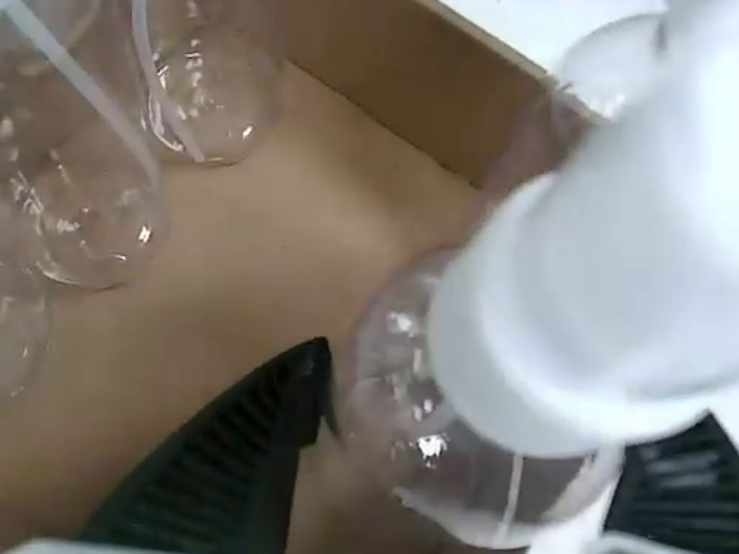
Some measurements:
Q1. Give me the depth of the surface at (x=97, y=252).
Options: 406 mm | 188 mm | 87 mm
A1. 188 mm

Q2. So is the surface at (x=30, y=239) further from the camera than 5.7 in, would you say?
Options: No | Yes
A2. Yes

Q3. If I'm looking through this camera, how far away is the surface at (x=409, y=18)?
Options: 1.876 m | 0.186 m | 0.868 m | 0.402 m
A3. 0.186 m

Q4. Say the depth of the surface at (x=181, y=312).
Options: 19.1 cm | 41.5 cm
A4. 19.1 cm

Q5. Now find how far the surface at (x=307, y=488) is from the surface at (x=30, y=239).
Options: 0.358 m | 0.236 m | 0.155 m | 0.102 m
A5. 0.102 m

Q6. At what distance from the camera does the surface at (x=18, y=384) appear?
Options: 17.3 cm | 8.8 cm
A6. 17.3 cm

